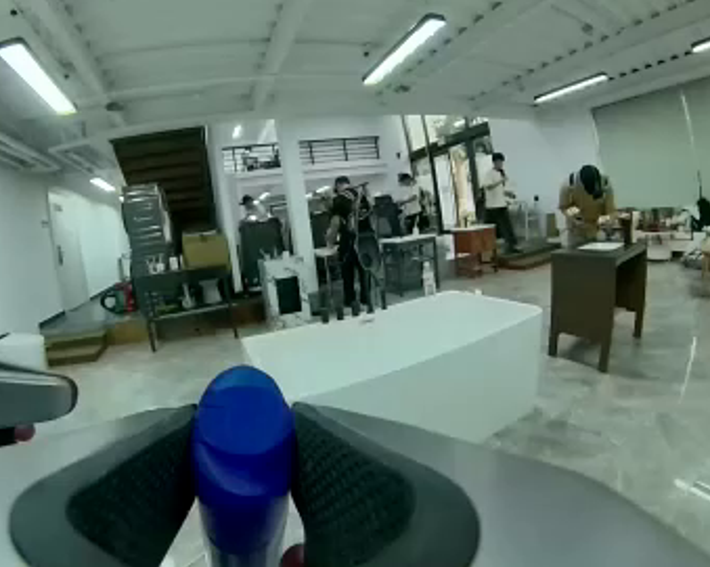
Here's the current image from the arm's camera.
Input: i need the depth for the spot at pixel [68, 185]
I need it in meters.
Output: 3.63 m
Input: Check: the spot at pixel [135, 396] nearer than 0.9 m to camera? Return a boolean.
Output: false
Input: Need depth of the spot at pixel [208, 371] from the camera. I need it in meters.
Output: 2.49 m
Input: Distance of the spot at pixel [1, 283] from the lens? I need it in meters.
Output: 1.95 m
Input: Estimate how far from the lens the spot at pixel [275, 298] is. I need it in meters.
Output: 3.45 m
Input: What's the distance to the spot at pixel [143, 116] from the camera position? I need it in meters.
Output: 2.85 m
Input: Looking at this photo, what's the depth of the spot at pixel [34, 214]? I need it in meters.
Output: 2.74 m
